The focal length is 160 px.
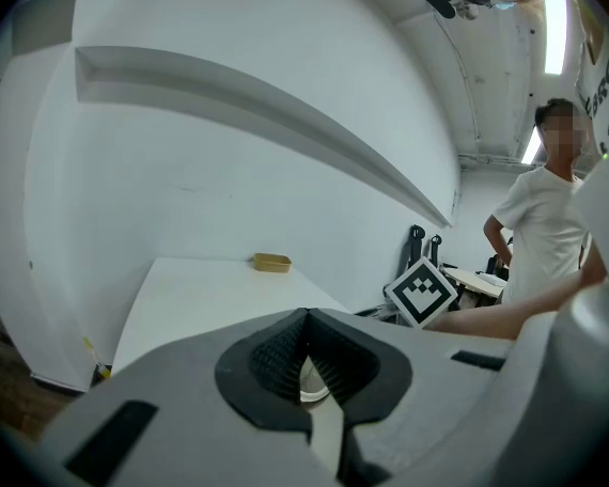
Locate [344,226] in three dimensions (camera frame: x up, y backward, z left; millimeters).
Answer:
(111, -1073, -273)

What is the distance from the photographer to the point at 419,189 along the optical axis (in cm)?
134.0

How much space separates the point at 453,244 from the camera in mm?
3258

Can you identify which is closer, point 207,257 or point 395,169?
point 207,257

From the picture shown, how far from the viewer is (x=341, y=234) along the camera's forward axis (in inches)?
42.29

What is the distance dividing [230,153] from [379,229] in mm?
1268

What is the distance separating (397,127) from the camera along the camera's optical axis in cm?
92.5

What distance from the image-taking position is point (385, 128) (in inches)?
33.27

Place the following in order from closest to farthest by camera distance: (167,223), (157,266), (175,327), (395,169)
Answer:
(175,327), (157,266), (167,223), (395,169)

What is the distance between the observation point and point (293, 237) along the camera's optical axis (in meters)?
0.865

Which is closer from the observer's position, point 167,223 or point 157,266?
point 157,266

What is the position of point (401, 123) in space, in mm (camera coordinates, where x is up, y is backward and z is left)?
(919, -940, -755)

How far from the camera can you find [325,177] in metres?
0.876

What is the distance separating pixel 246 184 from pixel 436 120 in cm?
251.3

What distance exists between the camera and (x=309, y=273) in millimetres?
1008

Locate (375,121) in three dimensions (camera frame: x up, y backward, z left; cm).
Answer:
(74.1, -77.7, -43.7)

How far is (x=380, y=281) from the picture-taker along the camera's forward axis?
5.375ft

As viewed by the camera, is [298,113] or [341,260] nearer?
[298,113]

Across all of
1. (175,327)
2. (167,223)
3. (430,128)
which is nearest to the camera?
(175,327)

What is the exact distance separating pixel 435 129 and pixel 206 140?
2.454m

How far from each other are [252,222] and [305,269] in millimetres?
435

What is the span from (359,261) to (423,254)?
6.209 feet

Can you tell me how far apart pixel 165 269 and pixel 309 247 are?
71.3cm
